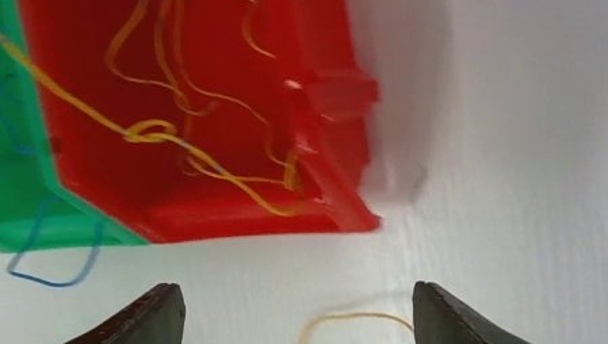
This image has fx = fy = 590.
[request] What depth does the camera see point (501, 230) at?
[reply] 24.5 cm
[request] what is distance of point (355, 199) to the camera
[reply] 22.1 cm
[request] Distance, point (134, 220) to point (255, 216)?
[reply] 6.0 cm
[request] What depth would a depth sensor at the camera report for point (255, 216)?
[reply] 25.1 cm
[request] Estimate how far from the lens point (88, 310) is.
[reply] 37.0 cm
